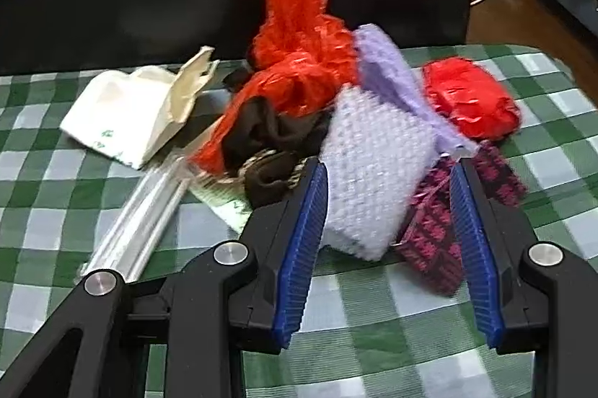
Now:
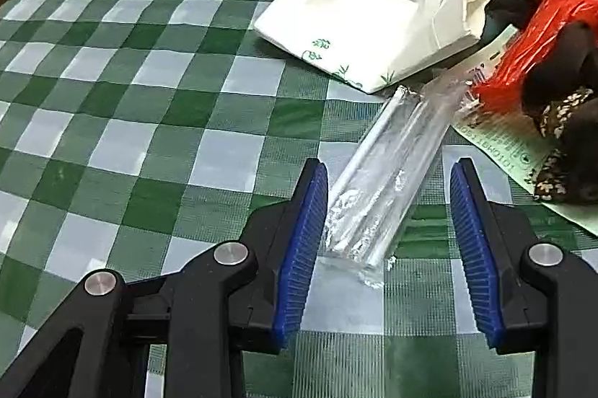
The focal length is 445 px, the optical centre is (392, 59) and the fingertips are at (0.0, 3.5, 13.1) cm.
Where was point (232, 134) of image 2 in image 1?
[47, 210]
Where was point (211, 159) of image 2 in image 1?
[35, 229]
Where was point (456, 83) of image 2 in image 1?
[178, 157]
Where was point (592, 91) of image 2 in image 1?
[272, 152]
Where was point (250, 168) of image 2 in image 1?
[57, 233]
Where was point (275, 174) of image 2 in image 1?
[71, 236]
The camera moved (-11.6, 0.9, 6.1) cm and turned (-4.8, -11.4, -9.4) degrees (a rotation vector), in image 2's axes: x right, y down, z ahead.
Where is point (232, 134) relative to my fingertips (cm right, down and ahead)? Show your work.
In image 1: (47, 210)
Lens distortion: too large to triangulate
Depth ~ 20.7 cm
Right of the camera ~ -7.8 cm
Down from the camera ~ 3.7 cm
From the fingertips = (right, down, depth) - fingertips = (-7.8, 3.7, 20.7) - (0.0, 3.5, 13.1) = (-7.8, 0.2, 7.6) cm
Between the fingers? no
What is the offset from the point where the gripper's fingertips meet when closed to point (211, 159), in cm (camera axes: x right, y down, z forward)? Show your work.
In image 1: (35, 229)
Lens distortion: too large to triangulate
Depth ~ 19.3 cm
Right of the camera ~ -8.5 cm
Down from the camera ~ 4.7 cm
From the fingertips = (right, down, depth) - fingertips = (-8.5, 4.7, 19.3) - (0.0, 3.5, 13.1) = (-8.5, 1.2, 6.2) cm
Between the fingers? no
